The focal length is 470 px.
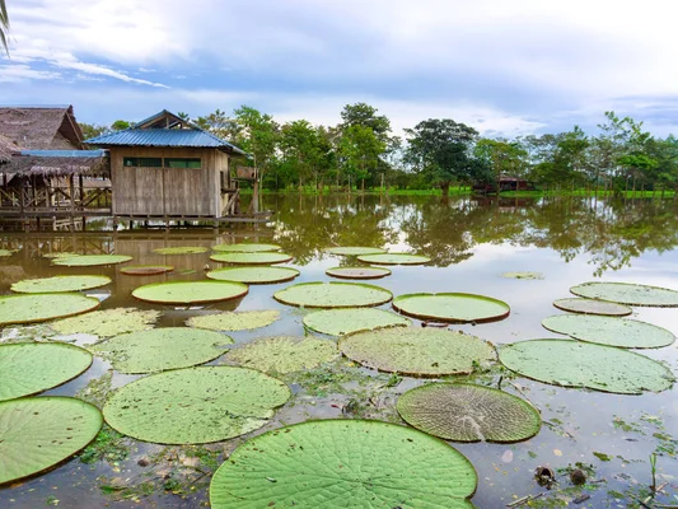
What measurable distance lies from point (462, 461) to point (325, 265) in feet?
20.6

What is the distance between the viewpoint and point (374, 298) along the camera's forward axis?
593cm

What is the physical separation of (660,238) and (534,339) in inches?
433

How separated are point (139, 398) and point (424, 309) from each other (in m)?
3.25

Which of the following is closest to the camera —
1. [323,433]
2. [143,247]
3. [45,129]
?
[323,433]

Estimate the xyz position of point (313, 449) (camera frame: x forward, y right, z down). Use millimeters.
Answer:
(2506, -135, 1035)

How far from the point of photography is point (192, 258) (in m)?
9.14

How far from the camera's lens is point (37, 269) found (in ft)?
26.2

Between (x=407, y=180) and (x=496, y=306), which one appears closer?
(x=496, y=306)

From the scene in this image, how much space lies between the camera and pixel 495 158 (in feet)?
143

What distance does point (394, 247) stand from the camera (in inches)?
431

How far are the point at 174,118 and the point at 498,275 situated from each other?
434 inches

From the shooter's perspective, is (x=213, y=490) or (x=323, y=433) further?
(x=323, y=433)

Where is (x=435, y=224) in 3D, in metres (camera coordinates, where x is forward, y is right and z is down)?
(16.54, 3.37, -1.04)

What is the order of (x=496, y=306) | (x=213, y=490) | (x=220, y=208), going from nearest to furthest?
(x=213, y=490) → (x=496, y=306) → (x=220, y=208)

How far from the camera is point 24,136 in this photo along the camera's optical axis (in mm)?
18951

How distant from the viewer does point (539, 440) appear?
2.81 metres

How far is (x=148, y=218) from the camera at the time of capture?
46.4ft

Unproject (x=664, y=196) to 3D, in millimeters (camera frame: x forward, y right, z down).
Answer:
(41175, 28056, -4993)

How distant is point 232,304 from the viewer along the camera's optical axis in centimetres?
578

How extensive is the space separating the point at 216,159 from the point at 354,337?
11.4 metres

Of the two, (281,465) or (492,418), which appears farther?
(492,418)

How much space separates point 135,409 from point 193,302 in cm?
282
